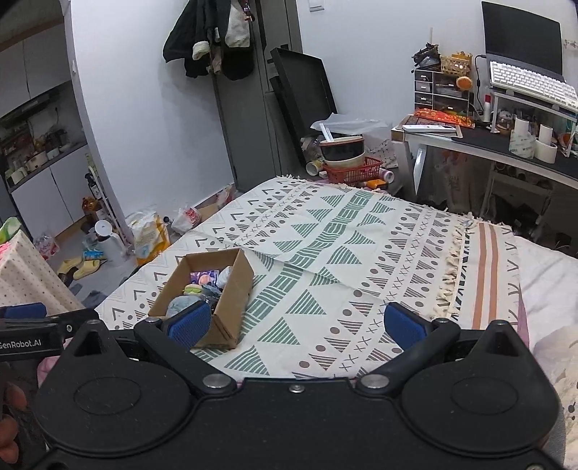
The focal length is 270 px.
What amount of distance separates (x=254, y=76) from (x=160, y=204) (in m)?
1.00

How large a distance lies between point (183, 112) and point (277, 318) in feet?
5.16

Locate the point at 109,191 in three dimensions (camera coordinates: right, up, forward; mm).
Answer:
(-1155, 286, 1361)

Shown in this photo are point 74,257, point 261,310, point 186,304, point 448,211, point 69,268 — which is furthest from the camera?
point 74,257

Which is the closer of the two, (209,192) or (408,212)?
(408,212)

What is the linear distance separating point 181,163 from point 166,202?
279 millimetres

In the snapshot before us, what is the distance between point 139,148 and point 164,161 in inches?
8.15

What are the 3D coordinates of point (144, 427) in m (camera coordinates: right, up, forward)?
(-0.029, -0.036, 0.036)

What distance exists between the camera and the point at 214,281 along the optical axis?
0.58 m

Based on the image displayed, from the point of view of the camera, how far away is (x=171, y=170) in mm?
1587

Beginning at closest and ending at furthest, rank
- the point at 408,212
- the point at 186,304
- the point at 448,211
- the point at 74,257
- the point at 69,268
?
the point at 186,304, the point at 408,212, the point at 448,211, the point at 69,268, the point at 74,257

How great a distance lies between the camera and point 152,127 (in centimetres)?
138.9

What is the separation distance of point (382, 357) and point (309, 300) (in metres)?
0.19

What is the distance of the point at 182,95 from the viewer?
1.47 m

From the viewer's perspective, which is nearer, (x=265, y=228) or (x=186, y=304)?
(x=186, y=304)

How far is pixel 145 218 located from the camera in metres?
1.37

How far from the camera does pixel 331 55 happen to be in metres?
1.08

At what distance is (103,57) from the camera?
94.4cm

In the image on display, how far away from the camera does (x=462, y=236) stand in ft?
2.01

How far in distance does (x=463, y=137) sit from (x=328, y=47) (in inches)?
32.65

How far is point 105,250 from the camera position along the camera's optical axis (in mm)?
1414

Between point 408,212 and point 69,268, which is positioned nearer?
point 408,212

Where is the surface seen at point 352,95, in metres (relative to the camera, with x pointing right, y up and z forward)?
(0.267, 0.686, 1.150)
